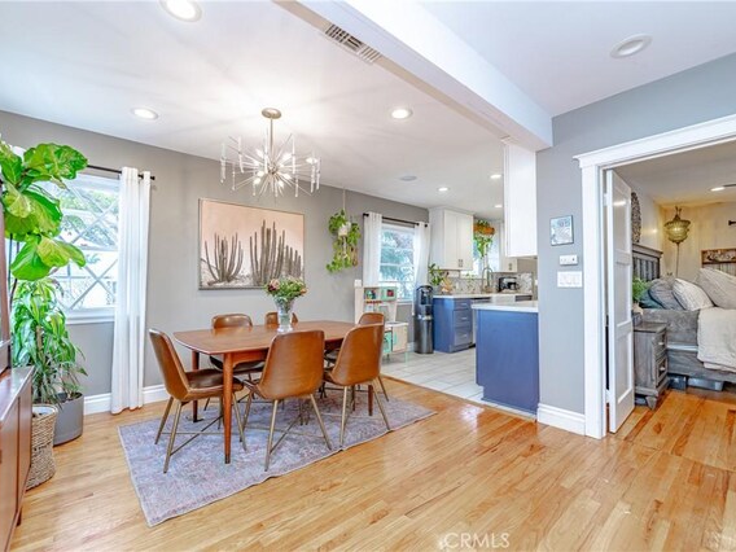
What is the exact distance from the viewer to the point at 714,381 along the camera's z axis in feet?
11.6

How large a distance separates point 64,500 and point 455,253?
5.53 metres

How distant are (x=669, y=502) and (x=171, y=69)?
361 cm

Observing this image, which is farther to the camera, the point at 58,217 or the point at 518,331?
the point at 518,331

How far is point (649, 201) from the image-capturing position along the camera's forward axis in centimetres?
489

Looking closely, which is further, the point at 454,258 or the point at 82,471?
the point at 454,258

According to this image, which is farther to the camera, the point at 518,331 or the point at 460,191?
the point at 460,191

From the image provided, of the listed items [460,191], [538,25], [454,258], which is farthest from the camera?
[454,258]

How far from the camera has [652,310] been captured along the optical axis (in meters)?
3.86

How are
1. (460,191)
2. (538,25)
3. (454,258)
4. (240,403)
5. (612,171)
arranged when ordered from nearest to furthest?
(538,25), (612,171), (240,403), (460,191), (454,258)

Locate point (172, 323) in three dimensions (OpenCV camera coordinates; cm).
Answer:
(-192, 46, 348)

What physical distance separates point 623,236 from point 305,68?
2749mm

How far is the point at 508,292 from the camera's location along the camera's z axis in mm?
7263

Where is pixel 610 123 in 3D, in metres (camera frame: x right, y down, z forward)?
(1.68, -1.05, 2.50)

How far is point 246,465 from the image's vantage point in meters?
2.14

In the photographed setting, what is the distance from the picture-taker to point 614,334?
2.65m

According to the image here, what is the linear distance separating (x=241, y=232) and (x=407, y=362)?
2.78 metres

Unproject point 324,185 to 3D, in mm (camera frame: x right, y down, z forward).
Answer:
(-575, -1184, 4691)

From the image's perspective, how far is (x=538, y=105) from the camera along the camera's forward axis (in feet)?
8.57

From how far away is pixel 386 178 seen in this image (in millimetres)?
4473

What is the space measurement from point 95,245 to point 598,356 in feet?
13.6

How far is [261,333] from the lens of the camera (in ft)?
8.98

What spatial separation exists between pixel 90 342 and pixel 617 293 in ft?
14.1
